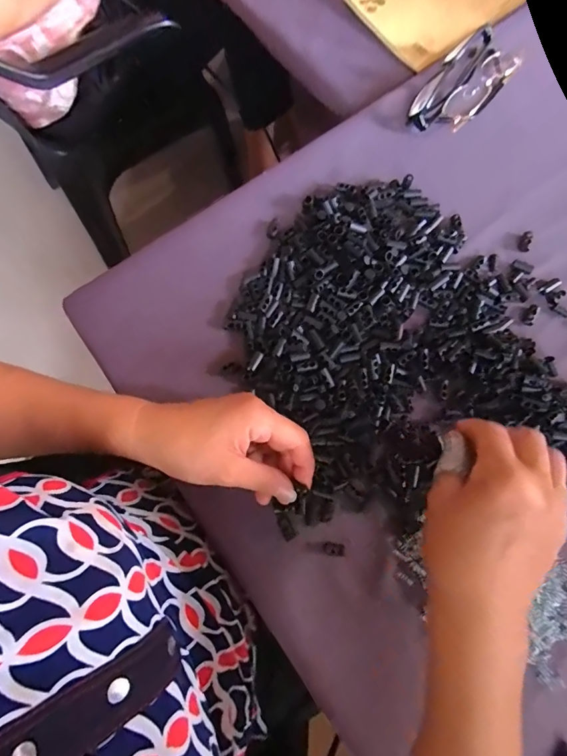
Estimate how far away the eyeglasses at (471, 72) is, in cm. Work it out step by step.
Endpoints: (491, 27), (409, 123)
True size ≈ 13.2 cm
Apparent size = √((491 − 409)² + (123 − 27)²) = 126 px
Focal length ≈ 400 px
Depth = focal length × true size / apparent size = 400 × 13.2 / 126 = 41.9 cm
